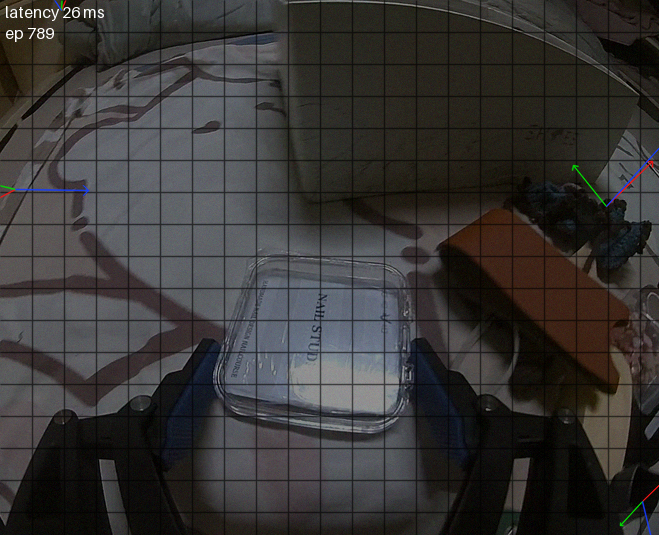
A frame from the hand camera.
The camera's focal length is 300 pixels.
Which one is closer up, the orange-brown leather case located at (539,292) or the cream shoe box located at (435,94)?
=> The orange-brown leather case is the nearer one.
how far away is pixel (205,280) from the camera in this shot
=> About 137 mm from the camera.
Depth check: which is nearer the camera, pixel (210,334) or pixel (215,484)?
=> The closer one is pixel (215,484).
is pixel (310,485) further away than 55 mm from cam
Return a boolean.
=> True
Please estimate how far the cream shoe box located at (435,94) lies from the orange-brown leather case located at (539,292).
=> Roughly 105 mm.
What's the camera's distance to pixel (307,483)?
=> 88 mm or so.
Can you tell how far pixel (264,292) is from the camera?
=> I'd estimate 126 mm.
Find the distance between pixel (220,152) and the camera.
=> Depth: 198 mm.
